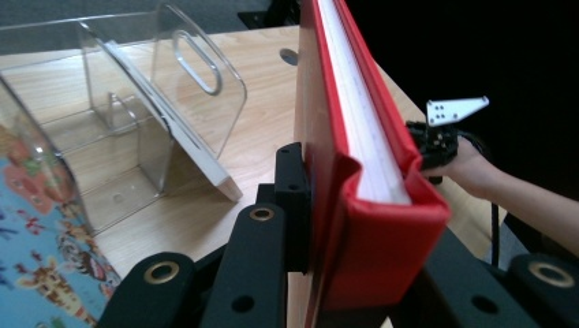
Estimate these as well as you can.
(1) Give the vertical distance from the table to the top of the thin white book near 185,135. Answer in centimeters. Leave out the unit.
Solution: 12.4
